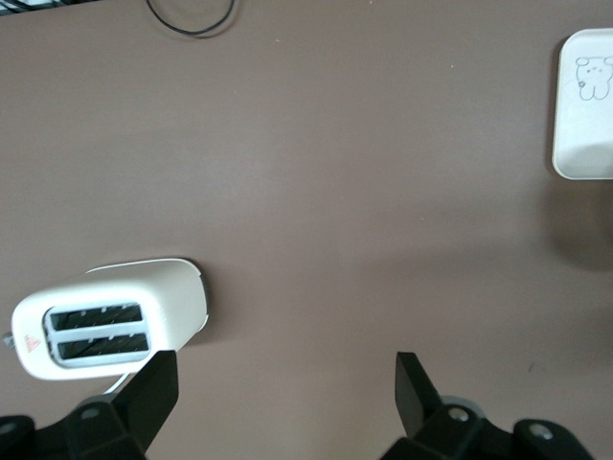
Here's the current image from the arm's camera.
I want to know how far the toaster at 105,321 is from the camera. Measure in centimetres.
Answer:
It's roughly 52.1cm from the lens.
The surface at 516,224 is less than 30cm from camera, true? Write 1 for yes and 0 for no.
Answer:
0
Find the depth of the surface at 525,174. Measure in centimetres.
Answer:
58.3cm, roughly.
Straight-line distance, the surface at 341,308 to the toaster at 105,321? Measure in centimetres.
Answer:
It's about 35.7cm.
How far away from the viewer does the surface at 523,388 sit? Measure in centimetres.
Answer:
Looks like 62.3cm.
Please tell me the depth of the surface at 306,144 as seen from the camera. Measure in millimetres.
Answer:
About 596mm from the camera.
